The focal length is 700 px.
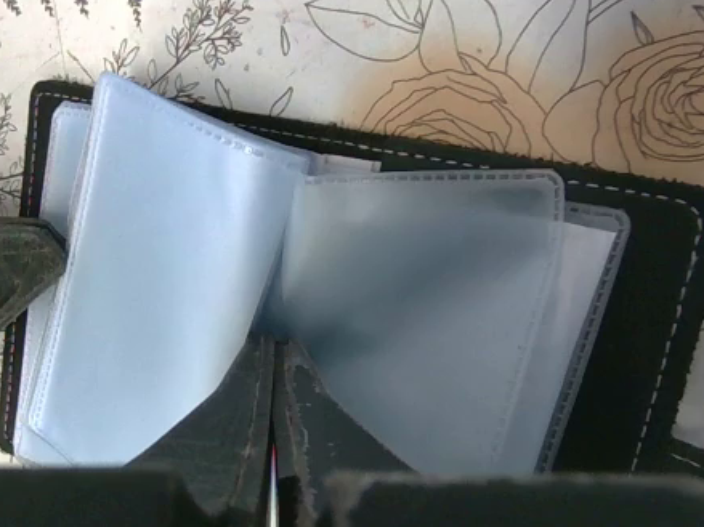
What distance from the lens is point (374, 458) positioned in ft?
0.275

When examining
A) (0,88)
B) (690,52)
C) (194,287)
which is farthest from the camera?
(0,88)

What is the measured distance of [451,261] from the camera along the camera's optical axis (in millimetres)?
125

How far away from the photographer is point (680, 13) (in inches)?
4.51

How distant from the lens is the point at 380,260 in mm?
129

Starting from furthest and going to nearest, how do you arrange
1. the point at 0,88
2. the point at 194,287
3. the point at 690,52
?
the point at 0,88 → the point at 194,287 → the point at 690,52

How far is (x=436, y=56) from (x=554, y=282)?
47mm

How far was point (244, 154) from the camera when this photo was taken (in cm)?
13.1

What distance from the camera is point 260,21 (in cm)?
14.6

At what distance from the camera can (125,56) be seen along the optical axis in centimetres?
16.3

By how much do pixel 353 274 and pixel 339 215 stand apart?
12 millimetres

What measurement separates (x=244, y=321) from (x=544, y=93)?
0.233 ft

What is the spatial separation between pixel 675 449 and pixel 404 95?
0.257 ft

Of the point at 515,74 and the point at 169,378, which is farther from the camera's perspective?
the point at 169,378

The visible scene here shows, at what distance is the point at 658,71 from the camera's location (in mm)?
117

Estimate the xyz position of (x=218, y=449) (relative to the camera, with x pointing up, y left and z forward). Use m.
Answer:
(-0.023, 0.017, 0.085)

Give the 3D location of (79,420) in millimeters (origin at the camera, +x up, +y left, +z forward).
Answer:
(-38, 65, 159)

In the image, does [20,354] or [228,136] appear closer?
[228,136]

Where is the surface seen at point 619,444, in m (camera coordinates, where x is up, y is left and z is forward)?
(-0.031, -0.045, 0.122)

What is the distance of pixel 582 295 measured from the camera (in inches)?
4.73

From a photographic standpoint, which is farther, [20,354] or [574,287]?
[20,354]

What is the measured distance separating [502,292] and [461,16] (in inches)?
1.99
